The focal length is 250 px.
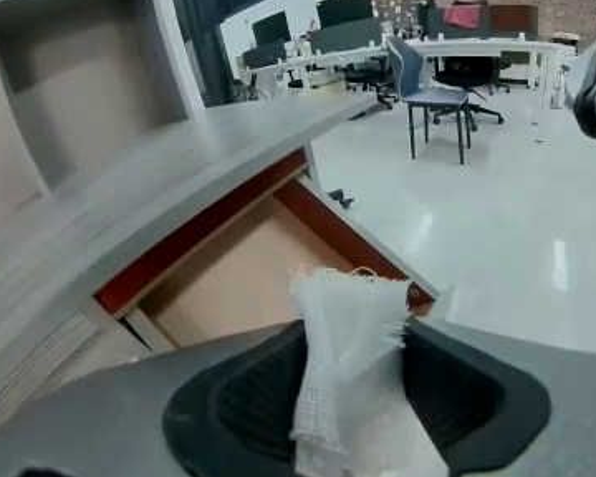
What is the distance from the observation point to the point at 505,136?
1.414m

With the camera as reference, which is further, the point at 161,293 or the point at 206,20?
the point at 206,20

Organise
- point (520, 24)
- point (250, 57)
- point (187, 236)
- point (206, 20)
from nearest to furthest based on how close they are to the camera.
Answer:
point (187, 236) < point (206, 20) < point (520, 24) < point (250, 57)

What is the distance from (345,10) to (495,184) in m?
1.877

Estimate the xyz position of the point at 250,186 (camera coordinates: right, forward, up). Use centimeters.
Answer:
(-4.1, 21.2, 4.4)

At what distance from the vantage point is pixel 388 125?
2.100 m

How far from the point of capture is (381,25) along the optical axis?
1.463 m

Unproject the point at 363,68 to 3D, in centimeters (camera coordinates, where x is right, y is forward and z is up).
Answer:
(68.4, 236.6, 193.6)

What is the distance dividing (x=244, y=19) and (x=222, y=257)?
3.623m

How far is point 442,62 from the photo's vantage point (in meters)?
1.595

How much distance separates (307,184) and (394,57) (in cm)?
143.5

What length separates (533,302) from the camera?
24.53 inches

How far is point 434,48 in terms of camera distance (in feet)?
4.226

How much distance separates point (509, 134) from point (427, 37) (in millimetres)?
1022

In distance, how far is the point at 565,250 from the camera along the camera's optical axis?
2.214 ft

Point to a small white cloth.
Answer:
[345, 342]

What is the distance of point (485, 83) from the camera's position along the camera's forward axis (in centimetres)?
137.3

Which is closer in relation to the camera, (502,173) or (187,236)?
(187,236)
